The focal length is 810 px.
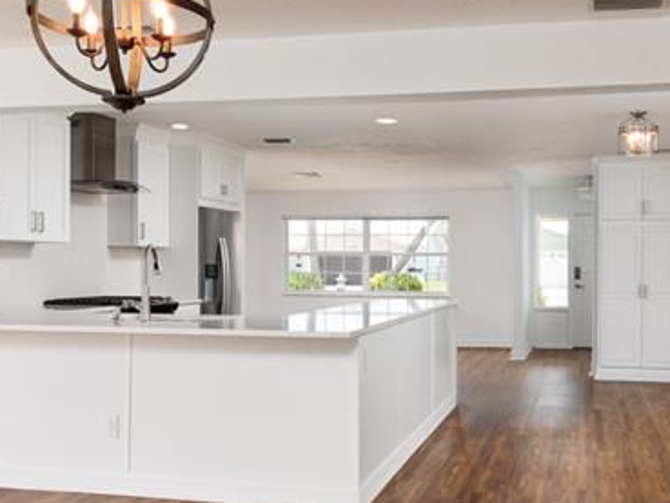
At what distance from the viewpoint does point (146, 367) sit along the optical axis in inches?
170

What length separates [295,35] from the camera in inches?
161

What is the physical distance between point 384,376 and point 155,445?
4.11 feet

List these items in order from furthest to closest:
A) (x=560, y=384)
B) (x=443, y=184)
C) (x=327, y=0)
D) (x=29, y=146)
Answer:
(x=443, y=184) > (x=560, y=384) > (x=29, y=146) > (x=327, y=0)

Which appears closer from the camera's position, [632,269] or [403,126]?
[403,126]

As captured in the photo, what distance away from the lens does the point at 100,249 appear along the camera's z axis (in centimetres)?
668

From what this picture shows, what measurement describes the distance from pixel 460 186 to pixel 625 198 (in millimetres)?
3059

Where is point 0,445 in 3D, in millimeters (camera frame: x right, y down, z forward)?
(-1780, 1064, 4589)

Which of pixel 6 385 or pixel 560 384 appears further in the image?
pixel 560 384

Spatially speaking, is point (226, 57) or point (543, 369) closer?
point (226, 57)

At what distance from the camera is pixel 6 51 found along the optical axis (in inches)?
181

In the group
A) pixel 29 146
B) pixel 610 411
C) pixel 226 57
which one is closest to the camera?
pixel 226 57

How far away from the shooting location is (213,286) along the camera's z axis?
7.52 meters

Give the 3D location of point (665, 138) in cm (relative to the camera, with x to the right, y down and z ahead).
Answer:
(295, -99, 690)

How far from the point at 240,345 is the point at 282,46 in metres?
1.52

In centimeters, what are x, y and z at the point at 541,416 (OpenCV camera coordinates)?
(165, 131, 616)

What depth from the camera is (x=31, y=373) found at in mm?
4549

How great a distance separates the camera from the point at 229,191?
796 cm

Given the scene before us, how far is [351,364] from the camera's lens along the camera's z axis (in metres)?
3.95

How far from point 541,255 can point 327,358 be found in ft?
23.9

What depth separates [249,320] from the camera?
4475mm

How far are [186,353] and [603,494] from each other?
2.30 meters

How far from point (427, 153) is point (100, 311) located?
376cm
